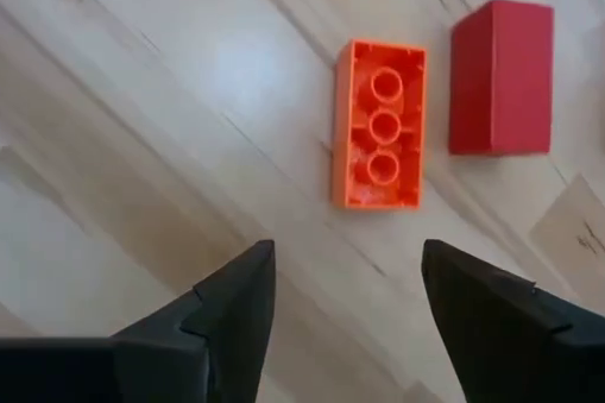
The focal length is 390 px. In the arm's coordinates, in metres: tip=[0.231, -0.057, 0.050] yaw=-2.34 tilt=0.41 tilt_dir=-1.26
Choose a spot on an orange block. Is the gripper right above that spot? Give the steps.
Orange block: at (379, 68)
Going straight down, the gripper lands at: (317, 233)
Offset right in the picture ~ 0.021 m
Offset up in the picture ~ 0.068 m
Picture right, in the arm's axes = (cos(yaw), sin(yaw)) = (cos(-2.34), sin(-2.34)) = (-0.696, -0.718)
Picture up, in the arm's axes = (-sin(yaw), cos(yaw)) = (0.718, -0.696)
Move = offset right * picture right + offset up * picture up = 0.021 * (-0.696, -0.718) + 0.068 * (0.718, -0.696) = (0.034, -0.062) m
New position = tip + move = (0.231, -0.057) + (0.034, -0.062) = (0.265, -0.119) m
Length of the move = sqrt(0.034**2 + (-0.062)**2) = 0.071 m
Lined up (within 0.02 m)? 0.071 >= 0.02, so no
